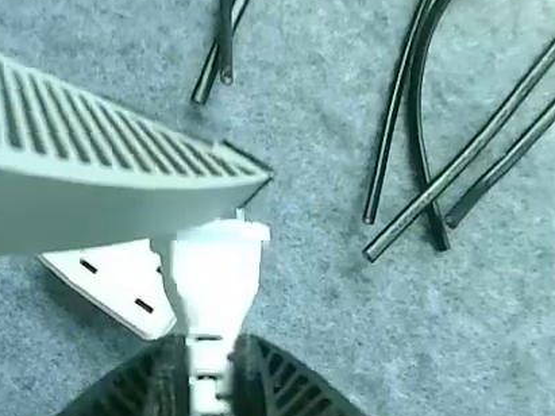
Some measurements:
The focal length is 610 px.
- Report the depth value at the surface at [527, 141].
- Approximately 21.2 centimetres
- Which of the surface at [262, 80] and the surface at [161, 412] is at the front, depth-wise?
- The surface at [161, 412]
- Which has more distance from the camera: the surface at [470, 278] or the surface at [158, 408]?
- The surface at [470, 278]
- What's the camera depth reading for the surface at [336, 334]?
- Approximately 20.6 centimetres
- how far away is the surface at [178, 196] from the camera in this shot
- Approximately 9.1 centimetres
